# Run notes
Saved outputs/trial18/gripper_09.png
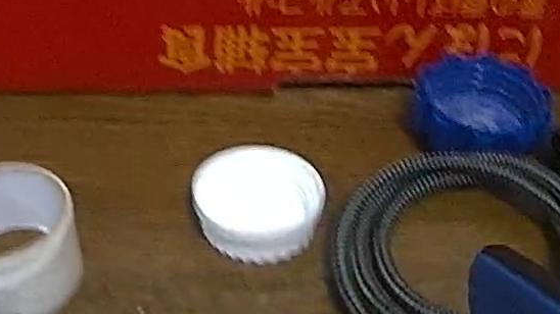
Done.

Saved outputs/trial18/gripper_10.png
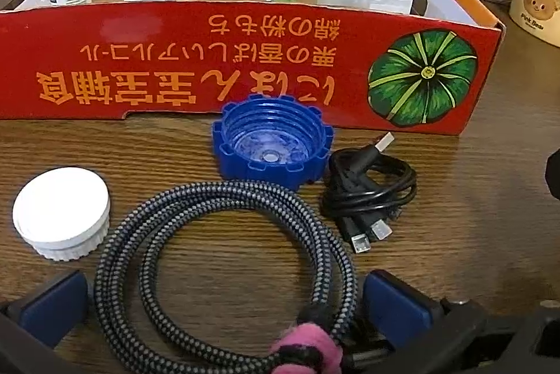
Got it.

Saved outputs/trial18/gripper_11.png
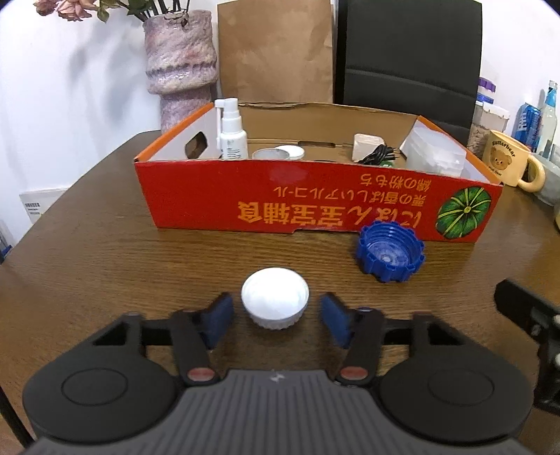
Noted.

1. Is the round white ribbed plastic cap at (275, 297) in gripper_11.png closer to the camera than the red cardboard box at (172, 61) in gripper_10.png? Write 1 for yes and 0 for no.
1
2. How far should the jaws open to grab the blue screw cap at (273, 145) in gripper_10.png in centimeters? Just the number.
5.5
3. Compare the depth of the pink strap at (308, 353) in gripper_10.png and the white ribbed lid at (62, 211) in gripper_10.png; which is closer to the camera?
pink strap
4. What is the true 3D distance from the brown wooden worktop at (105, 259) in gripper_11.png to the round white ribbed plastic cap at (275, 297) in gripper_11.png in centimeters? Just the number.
16.5
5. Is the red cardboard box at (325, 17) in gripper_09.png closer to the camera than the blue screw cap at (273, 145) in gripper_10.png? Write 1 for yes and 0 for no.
0
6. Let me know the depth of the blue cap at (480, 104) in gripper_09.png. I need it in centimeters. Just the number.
28.1
